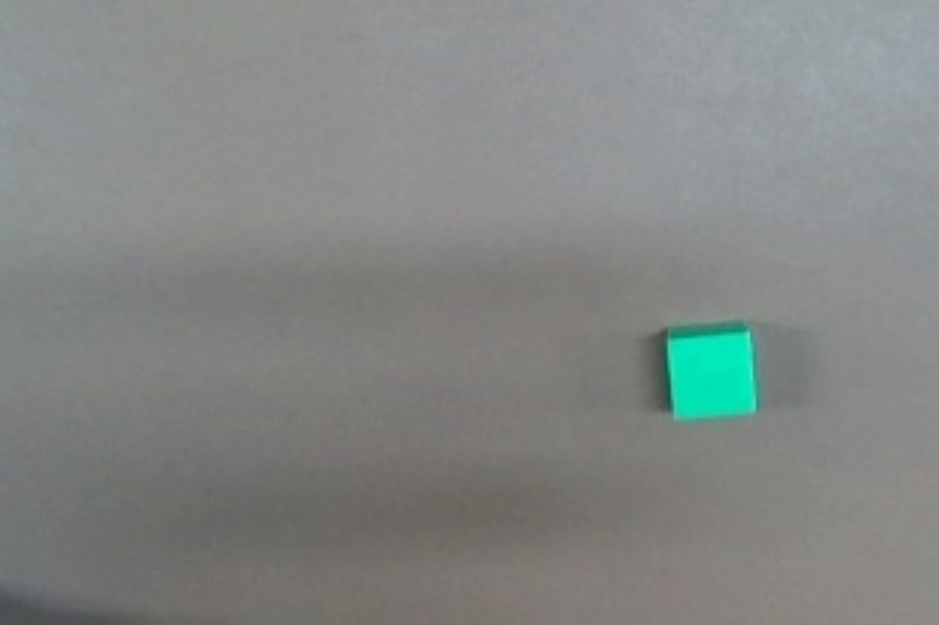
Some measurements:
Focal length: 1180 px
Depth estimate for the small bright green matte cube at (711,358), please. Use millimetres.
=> 501
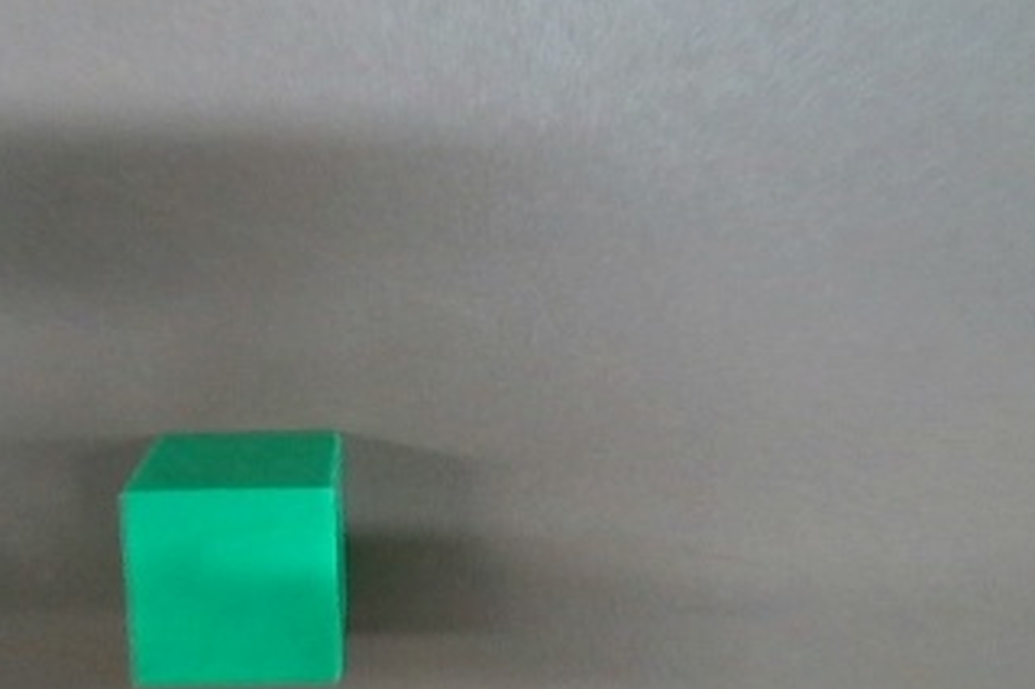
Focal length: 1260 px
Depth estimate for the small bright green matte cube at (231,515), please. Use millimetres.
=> 201
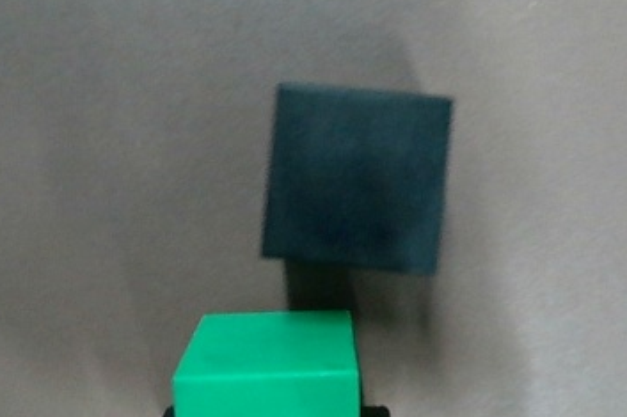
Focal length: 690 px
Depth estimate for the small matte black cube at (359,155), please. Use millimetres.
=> 131
